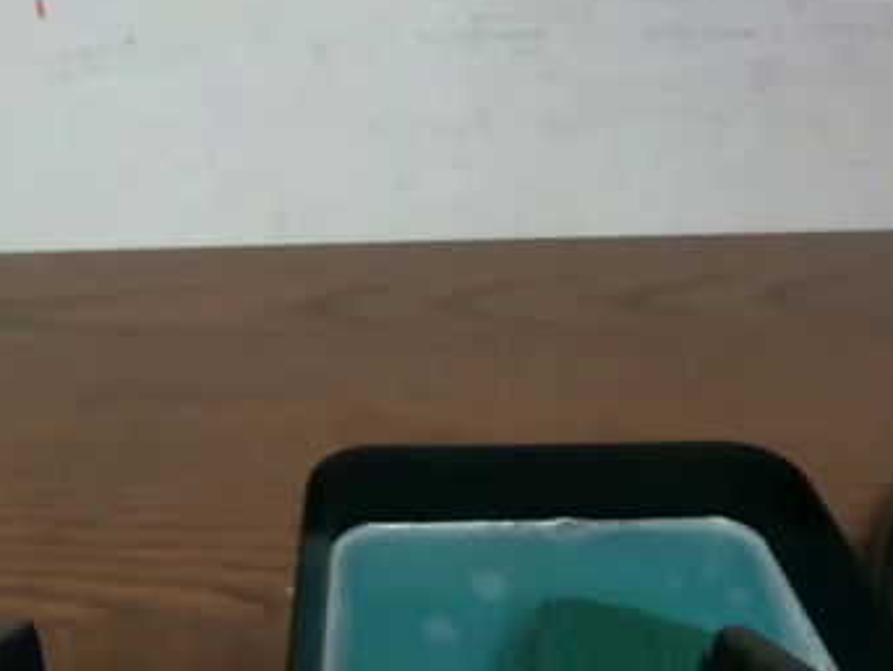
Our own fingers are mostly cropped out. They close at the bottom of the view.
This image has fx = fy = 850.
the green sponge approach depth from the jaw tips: 5 in
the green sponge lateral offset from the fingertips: right by 3 in
